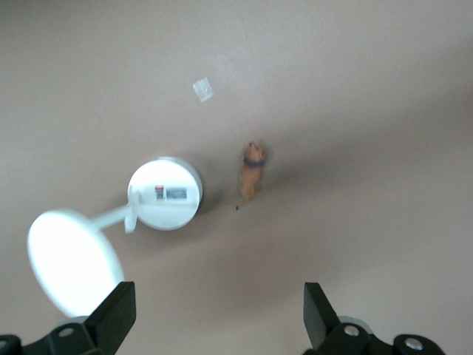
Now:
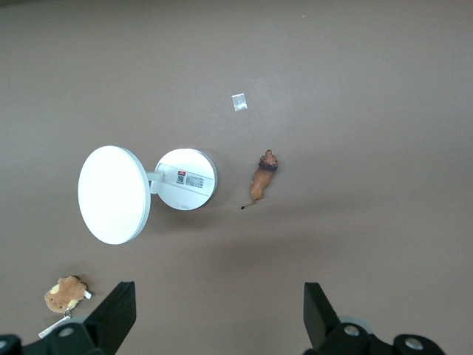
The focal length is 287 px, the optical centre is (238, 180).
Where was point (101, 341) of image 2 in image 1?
on the gripper
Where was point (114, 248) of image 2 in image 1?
hidden
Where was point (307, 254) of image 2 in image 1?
[318, 238]
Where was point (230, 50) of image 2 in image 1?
[176, 27]
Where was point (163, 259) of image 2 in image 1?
[167, 278]
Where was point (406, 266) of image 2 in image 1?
[426, 226]
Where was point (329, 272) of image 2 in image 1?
[345, 251]
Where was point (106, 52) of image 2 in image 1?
[25, 66]
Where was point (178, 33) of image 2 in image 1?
[105, 20]
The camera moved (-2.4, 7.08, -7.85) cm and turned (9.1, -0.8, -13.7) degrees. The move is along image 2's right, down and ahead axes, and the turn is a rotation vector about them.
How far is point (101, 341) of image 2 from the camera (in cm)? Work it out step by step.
Same point in image 1: it moves with the camera, so can't triangulate
Depth ≈ 11.4 cm
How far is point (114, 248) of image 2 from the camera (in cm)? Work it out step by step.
Same point in image 1: hidden, so can't triangulate
Depth ≈ 60.5 cm
